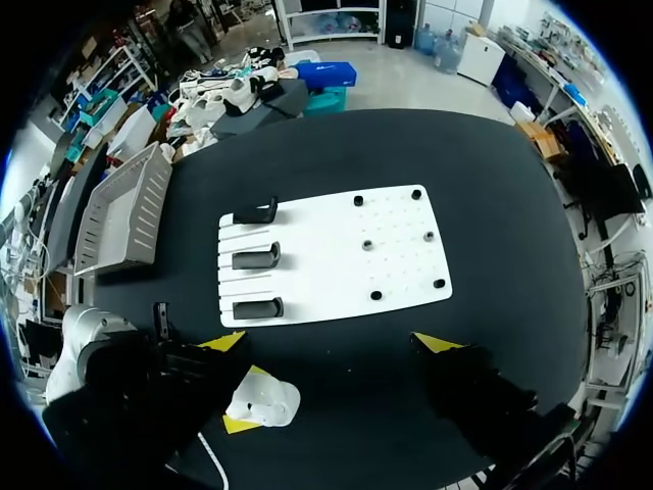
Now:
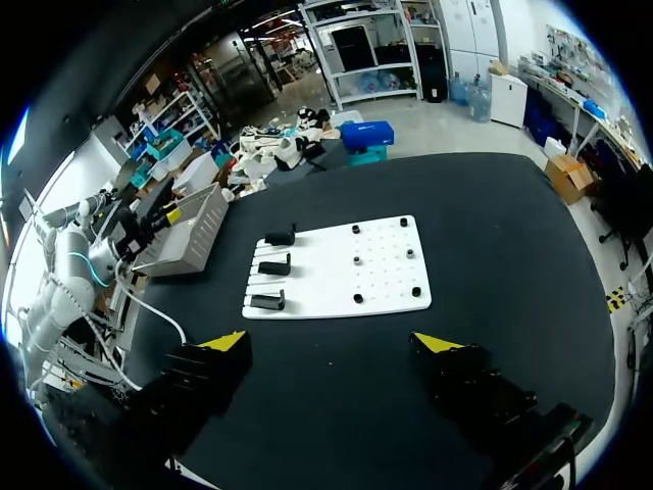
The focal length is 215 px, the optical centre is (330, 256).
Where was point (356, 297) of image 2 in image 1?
[374, 295]
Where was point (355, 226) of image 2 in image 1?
[358, 196]
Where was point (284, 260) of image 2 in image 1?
[265, 248]
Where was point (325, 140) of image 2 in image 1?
[284, 80]
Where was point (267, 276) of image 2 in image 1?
[246, 270]
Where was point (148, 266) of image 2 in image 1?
[89, 271]
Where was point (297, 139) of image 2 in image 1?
[251, 79]
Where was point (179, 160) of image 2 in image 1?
[113, 121]
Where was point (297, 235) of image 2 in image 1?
[277, 209]
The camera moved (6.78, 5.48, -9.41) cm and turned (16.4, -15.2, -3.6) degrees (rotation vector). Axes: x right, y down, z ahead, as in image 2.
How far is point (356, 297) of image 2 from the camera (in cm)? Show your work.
Match in image 1: (374, 295)
Lens distortion: small
Corrected for the turn = (374, 295) rotated by (-16.4, 15.2, 3.6) degrees = (442, 378)
Parallax in x = 442 − 356 = 86 px
Pixels from centre = 442 − 330 = 112 px
Depth = (focal length × move right − pixels from centre × move ahead) ÷ parallax = (215 × 6.78 − 112 × (-9.41)) ÷ 86 = (1457.7 − (-1053.92)) ÷ 86 = 2511.62 ÷ 86 = 29.2 cm
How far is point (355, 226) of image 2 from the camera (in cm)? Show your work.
Match in image 1: (358, 196)
Lens distortion: small
Corrected for the turn = (358, 196) rotated by (-16.4, 15.2, 3.6) degrees = (420, 261)
Parallax in x = 420 − 355 = 65 px
Pixels from centre = 420 − 330 = 90 px
Depth = (focal length × move right − pixels from centre × move ahead) ÷ parallax = (215 × 6.78 − 90 × (-9.41)) ÷ 65 = (1457.7 − (-846.9)) ÷ 65 = 2304.6 ÷ 65 = 35.5 cm
